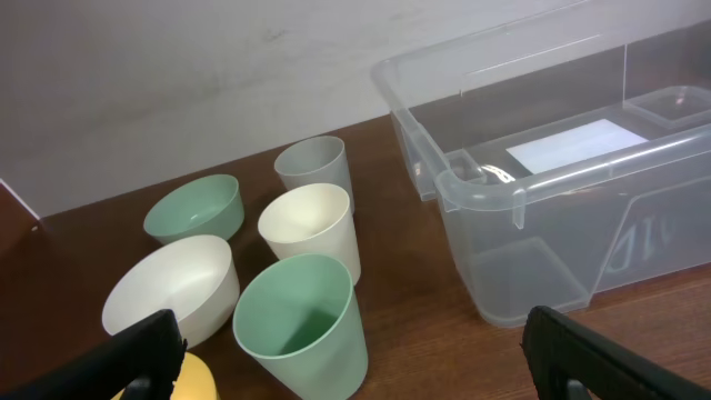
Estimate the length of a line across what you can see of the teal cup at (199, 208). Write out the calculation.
Physical span: about 12.0 cm
Opposite edges: (149, 212), (242, 205)
Span in the image = sqrt((242 - 149)^2 + (212 - 205)^2) = 93 px
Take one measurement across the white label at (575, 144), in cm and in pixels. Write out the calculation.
Physical span: about 12.4 cm
Opposite edges: (519, 161), (626, 130)
Span in the image = sqrt((626 - 519)^2 + (161 - 130)^2) = 111 px
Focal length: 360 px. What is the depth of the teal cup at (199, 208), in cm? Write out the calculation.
Depth = focal length * physical span / span in the image = 360 * 12.0 / 93 = 46.5 cm
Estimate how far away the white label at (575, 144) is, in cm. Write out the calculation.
Depth = focal length * physical span / span in the image = 360 * 12.4 / 111 = 40.2 cm
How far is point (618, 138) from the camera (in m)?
0.39
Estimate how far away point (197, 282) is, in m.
0.38
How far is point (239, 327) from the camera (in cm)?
21.6
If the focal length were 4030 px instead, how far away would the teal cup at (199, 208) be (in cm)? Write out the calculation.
Depth = focal length * physical span / span in the image = 4030 * 12.0 / 93 = 520.0 cm
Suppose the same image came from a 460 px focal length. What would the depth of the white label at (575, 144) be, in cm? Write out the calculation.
Depth = focal length * physical span / span in the image = 460 * 12.4 / 111 = 51.4 cm
